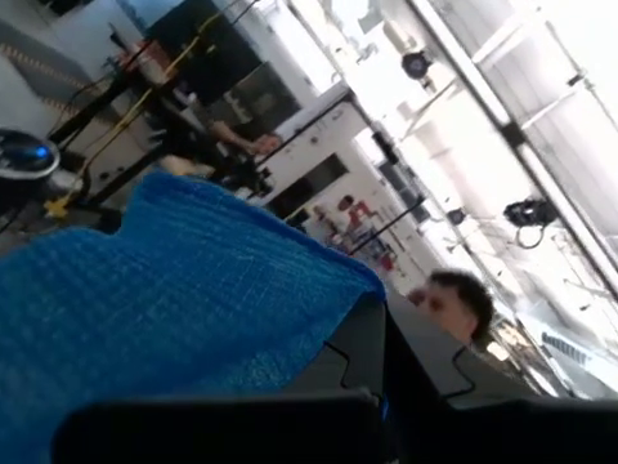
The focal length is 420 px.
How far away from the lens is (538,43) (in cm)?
284.5

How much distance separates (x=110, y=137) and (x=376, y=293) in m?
3.622

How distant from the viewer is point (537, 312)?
500.0 centimetres

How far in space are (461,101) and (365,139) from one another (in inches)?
48.17

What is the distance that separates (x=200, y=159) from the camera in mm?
2458

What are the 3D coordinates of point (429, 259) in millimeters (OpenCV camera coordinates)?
(1498, 344, 5116)

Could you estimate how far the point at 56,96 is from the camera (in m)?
3.632

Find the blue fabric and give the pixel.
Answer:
(133, 309)

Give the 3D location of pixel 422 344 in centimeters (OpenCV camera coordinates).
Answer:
(2.0, 2.0, 7.2)

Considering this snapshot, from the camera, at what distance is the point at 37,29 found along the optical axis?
421.2 centimetres

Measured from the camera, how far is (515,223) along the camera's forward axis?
4.373m

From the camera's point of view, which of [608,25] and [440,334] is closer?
[440,334]

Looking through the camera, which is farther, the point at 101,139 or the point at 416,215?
the point at 416,215

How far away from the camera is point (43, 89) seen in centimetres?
350.0

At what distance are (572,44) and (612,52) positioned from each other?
0.937 feet

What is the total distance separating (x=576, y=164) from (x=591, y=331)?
245.0 cm

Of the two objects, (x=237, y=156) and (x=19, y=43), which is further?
(x=19, y=43)

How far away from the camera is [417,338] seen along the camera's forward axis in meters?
0.075
